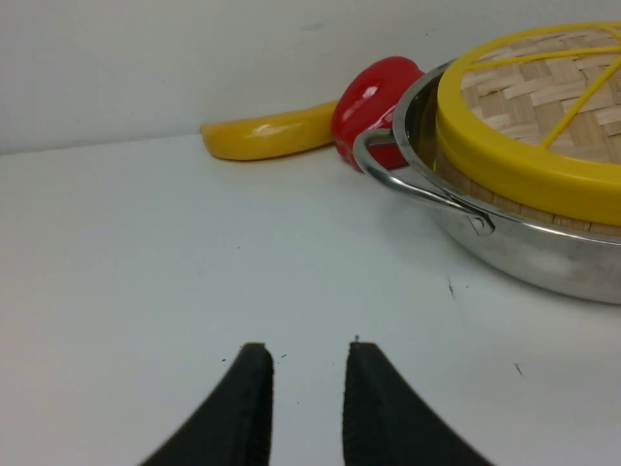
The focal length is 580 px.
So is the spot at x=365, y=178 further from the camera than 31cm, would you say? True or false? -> True.
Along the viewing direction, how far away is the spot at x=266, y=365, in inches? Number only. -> 4.1
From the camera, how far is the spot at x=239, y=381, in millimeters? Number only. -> 96
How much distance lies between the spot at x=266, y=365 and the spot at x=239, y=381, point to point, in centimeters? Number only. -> 0.9
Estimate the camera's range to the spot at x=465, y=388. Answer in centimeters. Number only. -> 30.0
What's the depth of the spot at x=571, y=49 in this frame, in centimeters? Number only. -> 37.2
